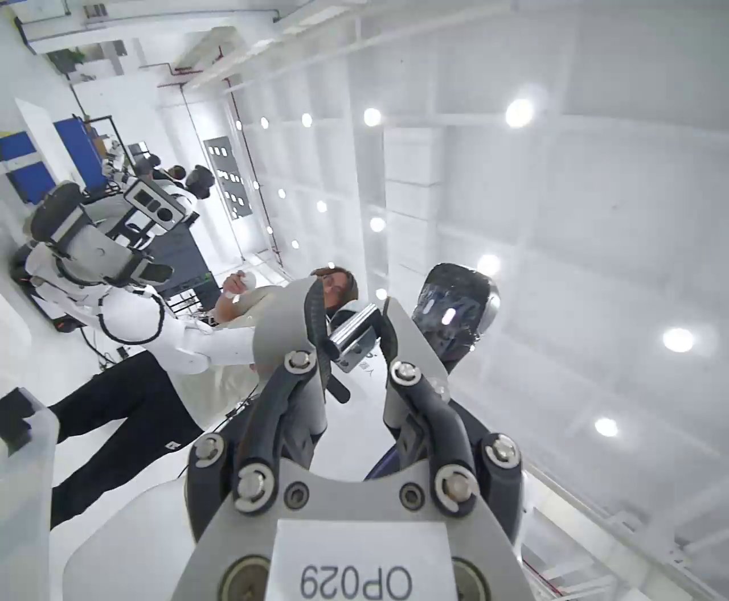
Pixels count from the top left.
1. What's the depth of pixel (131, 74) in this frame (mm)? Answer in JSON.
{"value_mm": 5099}
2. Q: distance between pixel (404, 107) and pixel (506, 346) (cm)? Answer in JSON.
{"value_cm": 356.3}
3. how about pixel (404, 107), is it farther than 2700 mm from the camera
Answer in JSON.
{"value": true}
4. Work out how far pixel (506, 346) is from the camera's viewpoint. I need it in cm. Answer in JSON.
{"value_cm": 376.2}
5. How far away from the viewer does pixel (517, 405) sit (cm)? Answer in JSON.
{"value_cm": 397.4}
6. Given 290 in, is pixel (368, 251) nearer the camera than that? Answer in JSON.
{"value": true}
